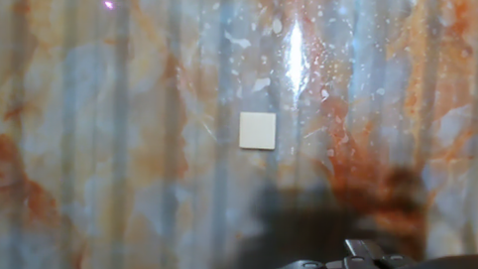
Prompt: Would you say the small block is wider than 3 inches?
(a) Yes
(b) No
Response: b

Prompt: Compute the depth of the small block in camera coordinates.
(a) 14.6 inches
(b) 31.6 inches
(c) 147.0 inches
(d) 68.1 inches
Response: a

